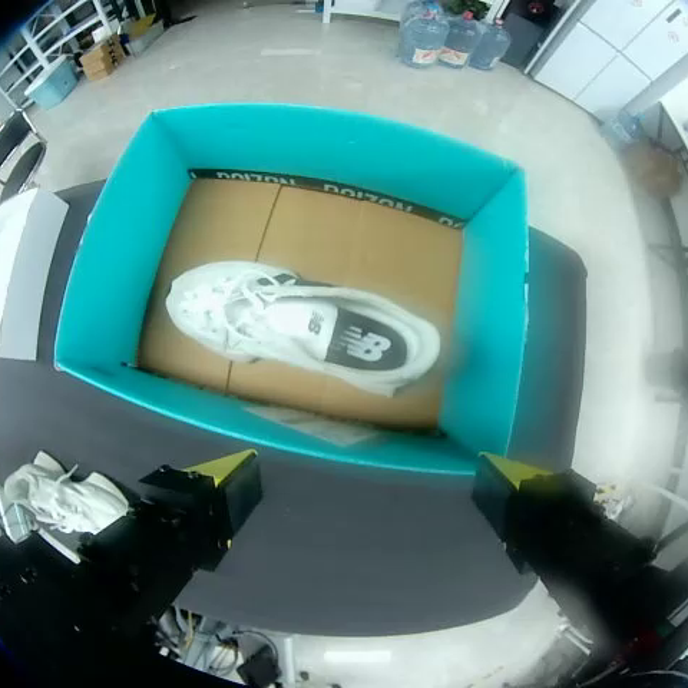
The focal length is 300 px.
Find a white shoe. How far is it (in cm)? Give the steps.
Location: (248, 311)
Edges: (294, 364), (312, 283)
Span in the image = sqrt((312 - 294)^2 + (364 - 283)^2) = 83 px
Actual span: about 7.3 cm
Depth = focal length * actual span / span in the image = 300 * 7.3 / 83 = 26.4 cm
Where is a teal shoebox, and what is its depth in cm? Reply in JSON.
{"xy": [386, 158], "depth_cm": 27.2}
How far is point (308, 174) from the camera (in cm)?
32.0
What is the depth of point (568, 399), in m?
0.40
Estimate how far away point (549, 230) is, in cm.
41.3
